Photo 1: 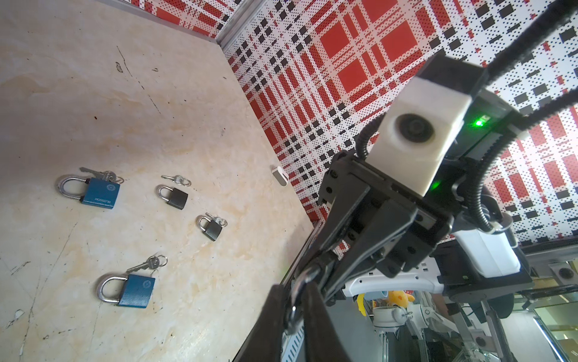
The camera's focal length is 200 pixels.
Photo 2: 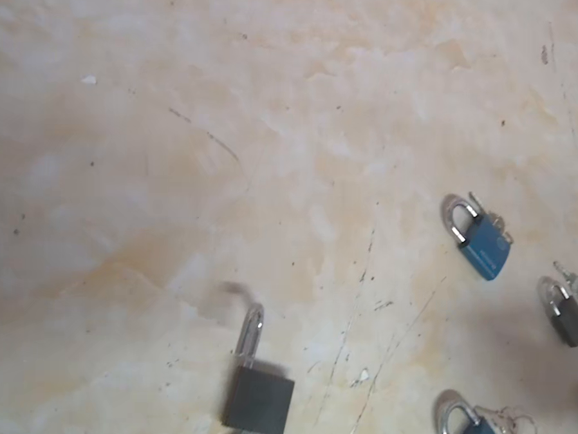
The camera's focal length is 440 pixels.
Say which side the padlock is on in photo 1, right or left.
left
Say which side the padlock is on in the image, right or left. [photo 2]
right
